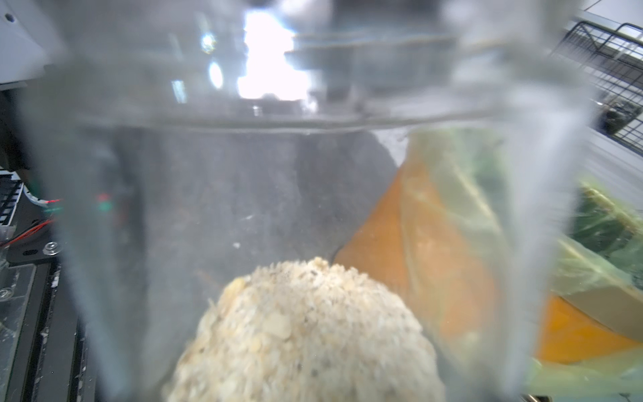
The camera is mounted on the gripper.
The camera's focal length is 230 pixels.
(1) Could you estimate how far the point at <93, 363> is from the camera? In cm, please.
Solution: Estimated at 21.7 centimeters.
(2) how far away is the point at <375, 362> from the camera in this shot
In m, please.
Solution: 0.087 meters or so.
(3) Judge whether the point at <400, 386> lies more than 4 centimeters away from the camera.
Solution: Yes
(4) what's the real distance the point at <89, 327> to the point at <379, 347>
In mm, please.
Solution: Somewhere around 305 millimeters.
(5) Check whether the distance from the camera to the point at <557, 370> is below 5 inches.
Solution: No
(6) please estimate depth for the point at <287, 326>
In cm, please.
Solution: The depth is 8.2 centimeters.
